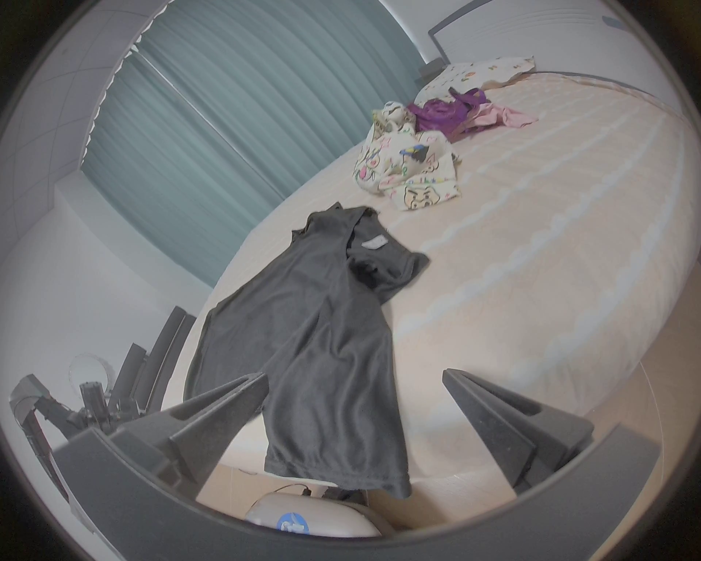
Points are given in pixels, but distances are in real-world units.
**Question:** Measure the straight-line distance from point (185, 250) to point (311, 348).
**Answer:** 260.3 centimeters

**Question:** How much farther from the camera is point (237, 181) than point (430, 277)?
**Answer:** 128.2 centimeters

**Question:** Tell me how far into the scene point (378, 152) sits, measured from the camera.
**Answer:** 28.4 centimeters

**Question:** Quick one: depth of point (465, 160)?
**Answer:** 25.8 centimeters

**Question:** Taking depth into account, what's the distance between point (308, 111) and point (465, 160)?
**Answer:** 152.5 centimeters

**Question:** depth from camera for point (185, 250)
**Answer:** 183.5 centimeters

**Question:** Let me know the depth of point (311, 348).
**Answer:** 18.7 centimeters

